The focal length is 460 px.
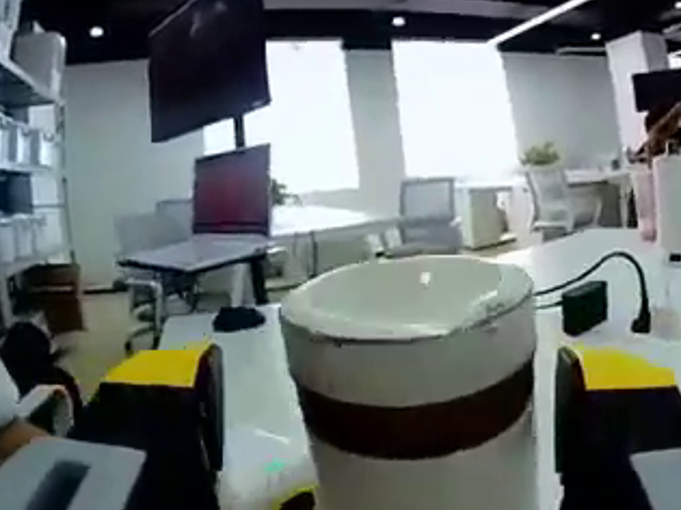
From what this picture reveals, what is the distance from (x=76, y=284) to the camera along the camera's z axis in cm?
292.3

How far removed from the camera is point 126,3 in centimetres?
353.4

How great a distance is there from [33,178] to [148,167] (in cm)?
157.0

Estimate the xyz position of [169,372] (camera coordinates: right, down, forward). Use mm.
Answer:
(-38, 28, 97)

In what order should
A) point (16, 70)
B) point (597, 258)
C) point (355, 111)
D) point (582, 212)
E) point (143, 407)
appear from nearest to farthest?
1. point (143, 407)
2. point (597, 258)
3. point (16, 70)
4. point (582, 212)
5. point (355, 111)

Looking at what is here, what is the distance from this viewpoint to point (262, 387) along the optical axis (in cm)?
56.7

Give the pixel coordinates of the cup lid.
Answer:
(409,294)

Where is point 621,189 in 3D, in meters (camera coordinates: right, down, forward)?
(2.395, -0.455, 3.351)

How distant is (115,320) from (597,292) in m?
3.825

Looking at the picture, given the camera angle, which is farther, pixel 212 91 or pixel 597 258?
pixel 212 91

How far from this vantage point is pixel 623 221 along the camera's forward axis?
3.408 meters

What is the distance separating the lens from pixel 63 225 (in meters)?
3.287

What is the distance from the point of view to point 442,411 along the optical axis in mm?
87

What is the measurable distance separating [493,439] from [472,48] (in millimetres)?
6048

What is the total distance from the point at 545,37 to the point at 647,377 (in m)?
6.397

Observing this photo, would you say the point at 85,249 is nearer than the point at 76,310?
No

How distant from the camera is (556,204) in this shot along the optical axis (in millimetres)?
3382

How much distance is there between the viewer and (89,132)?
4.164m
